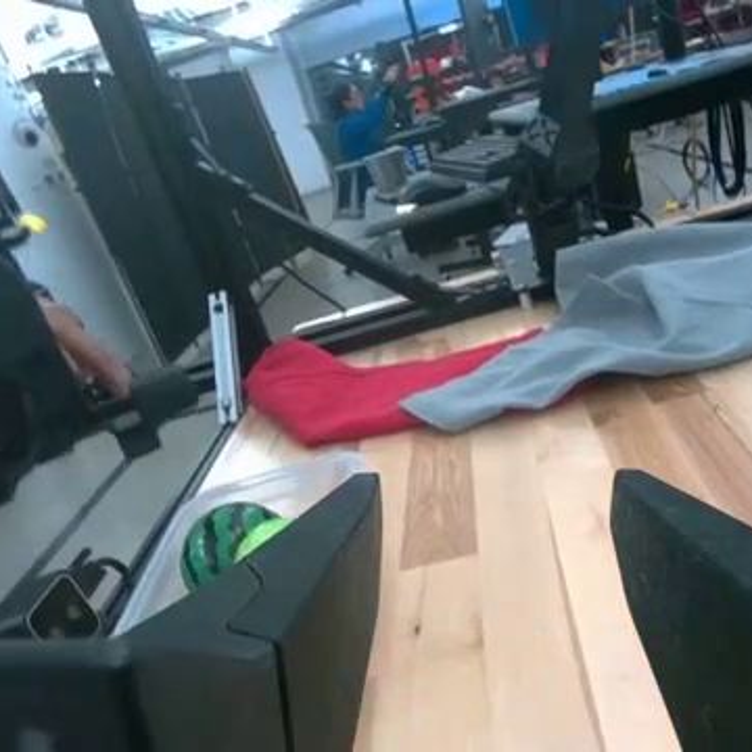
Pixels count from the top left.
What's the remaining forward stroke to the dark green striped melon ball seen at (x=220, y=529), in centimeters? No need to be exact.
21
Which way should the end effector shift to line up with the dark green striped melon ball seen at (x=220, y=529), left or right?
left
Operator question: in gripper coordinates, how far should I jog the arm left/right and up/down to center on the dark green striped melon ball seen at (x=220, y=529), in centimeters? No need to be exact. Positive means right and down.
[-12, 14]
